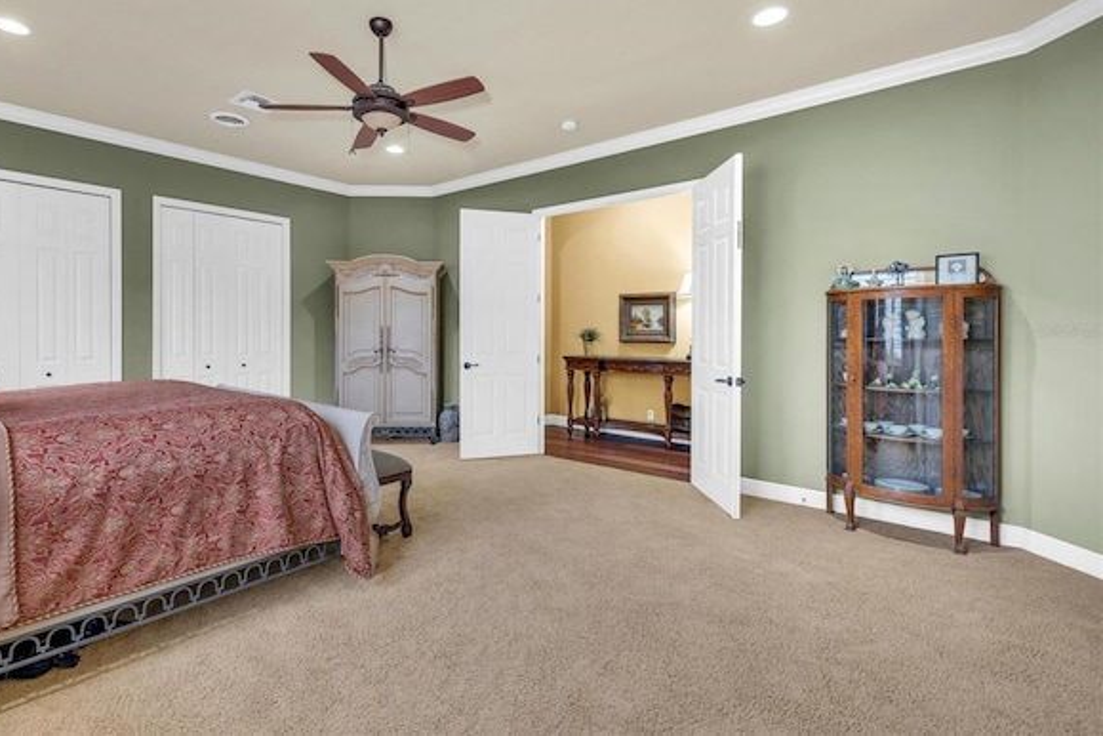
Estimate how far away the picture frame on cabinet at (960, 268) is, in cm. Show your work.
Opposite edges: (935, 268), (980, 268)
True span ~ 25.0 cm
Span in pixels = 980 - 935 = 45 px
Focal length ~ 540 px
Depth = focal length * true span / span in pixels = 540 * 25.0 / 45 = 300.0 cm
